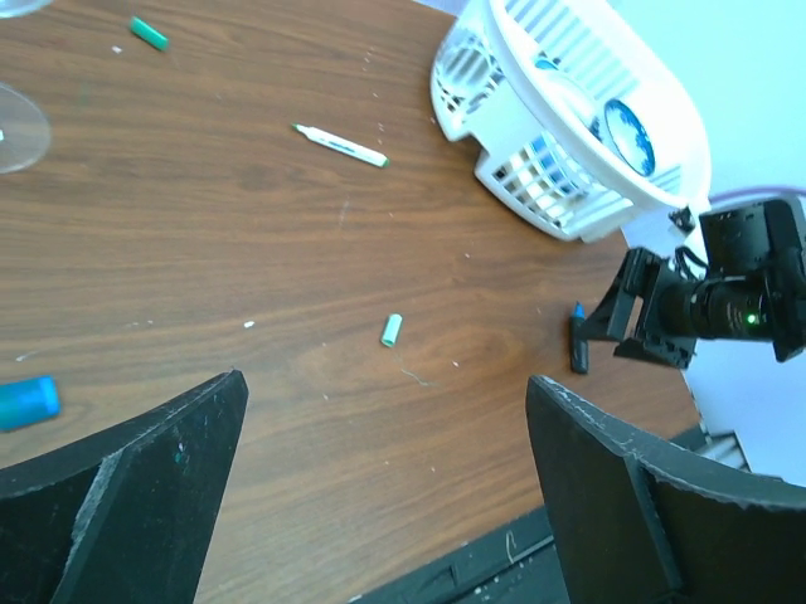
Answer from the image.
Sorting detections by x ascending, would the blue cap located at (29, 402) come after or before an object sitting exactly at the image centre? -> before
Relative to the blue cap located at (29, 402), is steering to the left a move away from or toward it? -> toward
